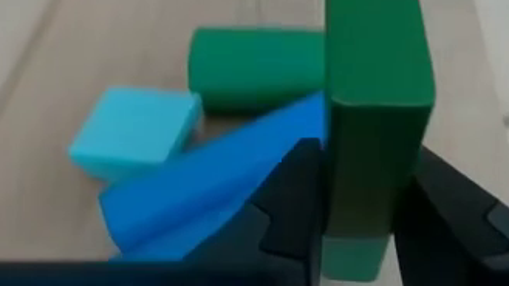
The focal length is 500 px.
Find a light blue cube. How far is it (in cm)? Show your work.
Pixel: (133, 132)
Opposite edges: (104, 181), (162, 89)
Size in pixels = √((162 − 104)² + (181 − 89)²) = 109 px
Real size ≈ 3.5 cm
Depth = focal length × real size ÷ size in pixels = 500 × 3.5 ÷ 109 = 16.1 cm
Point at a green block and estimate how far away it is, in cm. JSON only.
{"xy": [254, 68], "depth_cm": 16.8}
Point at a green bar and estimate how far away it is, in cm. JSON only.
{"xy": [376, 78], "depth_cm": 7.0}
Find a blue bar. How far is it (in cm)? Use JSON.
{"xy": [217, 192], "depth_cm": 14.5}
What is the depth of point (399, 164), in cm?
7.7
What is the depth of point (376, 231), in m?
0.093
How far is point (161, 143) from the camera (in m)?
0.157
